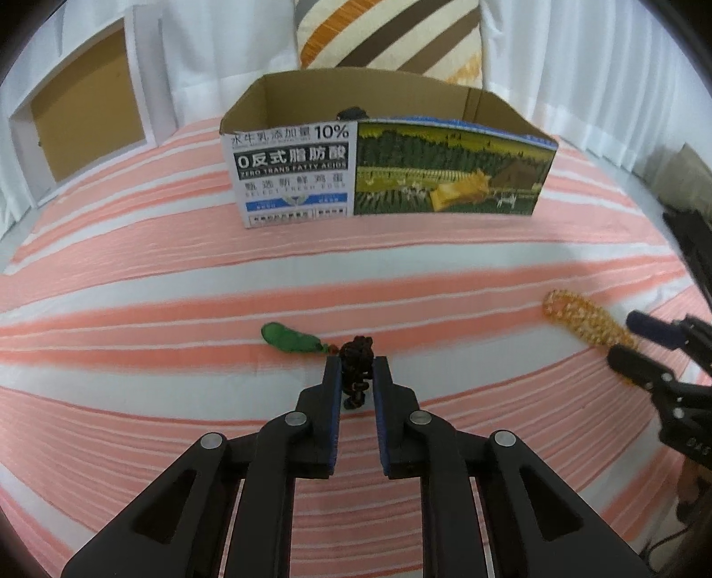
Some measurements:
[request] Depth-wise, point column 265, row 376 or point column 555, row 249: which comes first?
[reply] point column 265, row 376
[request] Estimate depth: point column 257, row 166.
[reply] 16 cm
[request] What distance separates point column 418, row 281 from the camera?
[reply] 17 cm
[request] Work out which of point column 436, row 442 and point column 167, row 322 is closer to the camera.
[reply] point column 436, row 442
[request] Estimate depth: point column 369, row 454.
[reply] 11 cm
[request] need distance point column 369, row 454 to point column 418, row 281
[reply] 11 cm
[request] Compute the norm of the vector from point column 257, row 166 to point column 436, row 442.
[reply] 18 cm
